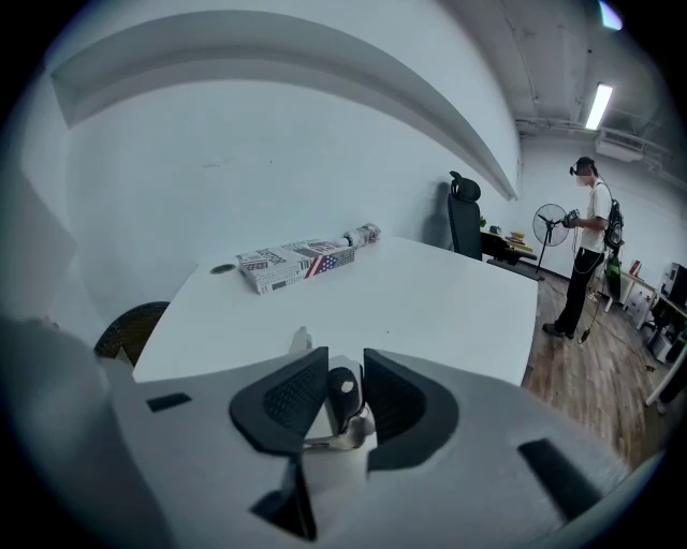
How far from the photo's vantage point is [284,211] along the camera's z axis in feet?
1.633

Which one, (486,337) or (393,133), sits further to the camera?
(393,133)

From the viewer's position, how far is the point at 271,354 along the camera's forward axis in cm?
15.6

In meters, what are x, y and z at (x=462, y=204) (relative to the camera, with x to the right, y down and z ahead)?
(0.711, -0.403, 0.813)

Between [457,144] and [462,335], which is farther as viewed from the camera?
[457,144]

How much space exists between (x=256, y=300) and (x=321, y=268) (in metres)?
0.153

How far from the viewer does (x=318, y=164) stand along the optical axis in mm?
497

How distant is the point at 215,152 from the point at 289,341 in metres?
0.538

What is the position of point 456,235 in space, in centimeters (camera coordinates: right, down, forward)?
(61.3, -19.4, 77.1)

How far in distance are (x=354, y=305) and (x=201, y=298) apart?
28.3 centimetres

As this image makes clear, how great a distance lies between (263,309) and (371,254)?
0.346m

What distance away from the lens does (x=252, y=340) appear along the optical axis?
17.1 centimetres

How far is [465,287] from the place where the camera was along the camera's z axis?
29.2cm

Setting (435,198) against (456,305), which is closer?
(456,305)

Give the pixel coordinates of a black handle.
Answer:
[344,388]

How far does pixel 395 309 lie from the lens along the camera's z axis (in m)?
0.236

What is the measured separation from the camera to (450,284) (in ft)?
1.005

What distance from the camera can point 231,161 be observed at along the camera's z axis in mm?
360
